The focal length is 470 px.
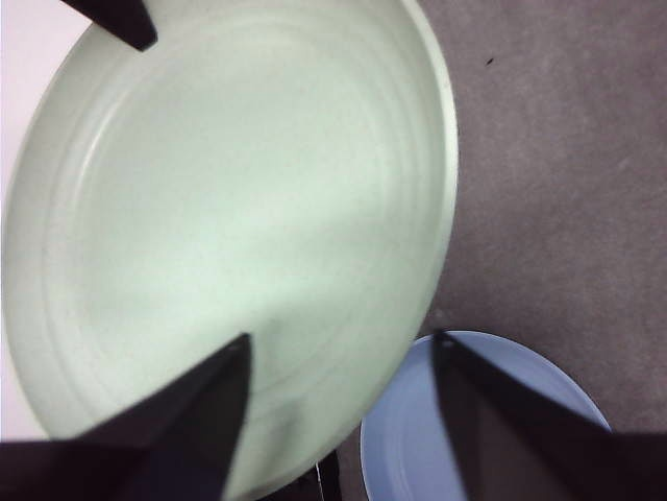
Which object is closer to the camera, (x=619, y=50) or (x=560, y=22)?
(x=619, y=50)

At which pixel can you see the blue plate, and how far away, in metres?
(417, 439), 0.389 metres

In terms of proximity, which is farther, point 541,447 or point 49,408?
point 49,408

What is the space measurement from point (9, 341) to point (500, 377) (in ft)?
0.587

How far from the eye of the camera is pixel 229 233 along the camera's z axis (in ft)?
0.543

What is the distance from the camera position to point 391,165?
0.135 metres

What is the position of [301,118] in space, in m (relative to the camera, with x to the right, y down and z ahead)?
(-0.013, -0.044, 0.156)

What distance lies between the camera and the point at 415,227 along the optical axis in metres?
0.123

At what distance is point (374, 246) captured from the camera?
13.6 cm

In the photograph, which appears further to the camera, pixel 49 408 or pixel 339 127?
pixel 49 408

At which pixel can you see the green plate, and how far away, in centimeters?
(230, 219), 16.6 centimeters

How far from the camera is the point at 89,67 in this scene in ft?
0.605

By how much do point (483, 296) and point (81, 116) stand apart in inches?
11.03

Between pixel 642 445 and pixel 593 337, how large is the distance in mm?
280

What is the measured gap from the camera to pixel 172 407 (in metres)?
0.088

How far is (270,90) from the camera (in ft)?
0.533

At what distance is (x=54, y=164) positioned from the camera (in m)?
0.192

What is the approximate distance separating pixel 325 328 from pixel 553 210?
24.1cm

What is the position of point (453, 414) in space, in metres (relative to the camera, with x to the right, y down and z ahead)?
(0.026, 0.038, 0.112)
